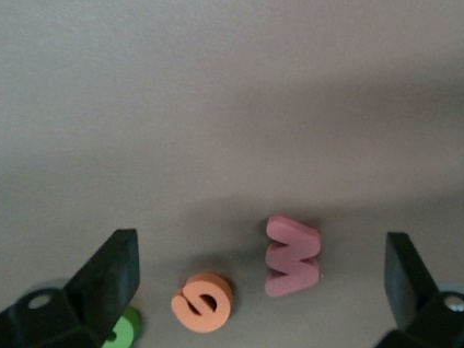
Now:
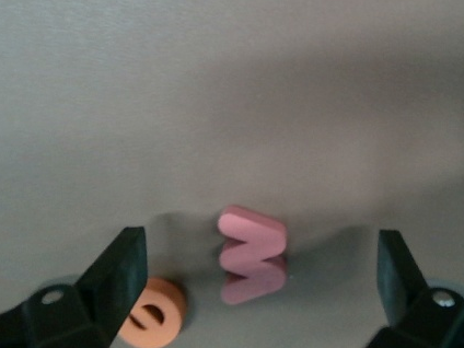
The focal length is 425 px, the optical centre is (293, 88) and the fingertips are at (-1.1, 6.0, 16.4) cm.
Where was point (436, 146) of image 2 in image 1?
[443, 161]
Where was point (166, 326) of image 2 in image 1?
[218, 313]
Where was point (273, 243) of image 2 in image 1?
[310, 246]
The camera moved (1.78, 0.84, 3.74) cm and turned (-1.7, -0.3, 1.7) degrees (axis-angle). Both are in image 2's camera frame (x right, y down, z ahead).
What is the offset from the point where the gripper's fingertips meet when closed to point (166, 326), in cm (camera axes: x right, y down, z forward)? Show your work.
Match in image 1: (218, 313)
Lens distortion: small
With the camera's turn undone = (218, 313) rotated by (1.7, 0.3, -1.7) degrees = (228, 299)
Disparity in x = 228 - 166 = 62 px
Pixels from centre = 228 - 293 = -65 px
Depth = (focal length * move right - pixels from centre * move ahead) / disparity = (425 * 1.78 - (-65) * 3.74) / 62 = (756.5 - (-243.1)) / 62 = 999.6 / 62 = 16.1 cm
Right of the camera = (x - centre x) * depth / focal length = (166 - 293) * 16.1 / 425 = -4.8 cm
Down from the camera = (y - centre y) * depth / focal length = (326 - 88) * 16.1 / 425 = 9.0 cm
Offset = (right, down, depth) - fingertips = (-4.8, 9.0, 16.1) - (-1.1, 6.0, 16.4) = (-3.7, 3.0, -0.3) cm
Between the fingers? no
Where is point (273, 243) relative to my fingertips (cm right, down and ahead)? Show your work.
Match in image 1: (310, 246)
Lens distortion: small
With the camera's turn undone = (310, 246) rotated by (1.7, 0.3, -1.7) degrees = (316, 231)
Disparity in x = 316 - 273 = 43 px
Pixels from centre = 316 - 293 = 23 px
Depth = (focal length * move right - pixels from centre * move ahead) / disparity = (425 * 1.78 - 23 * 3.74) / 43 = (756.5 - 86.02) / 43 = 670.48 / 43 = 15.6 cm
Right of the camera = (x - centre x) * depth / focal length = (273 - 293) * 15.6 / 425 = -0.7 cm
Down from the camera = (y - centre y) * depth / focal length = (243 - 88) * 15.6 / 425 = 5.7 cm
Offset = (right, down, depth) - fingertips = (-0.7, 5.7, 15.6) - (-1.1, 6.0, 16.4) = (0.4, -0.3, -0.8) cm
Between the fingers? yes
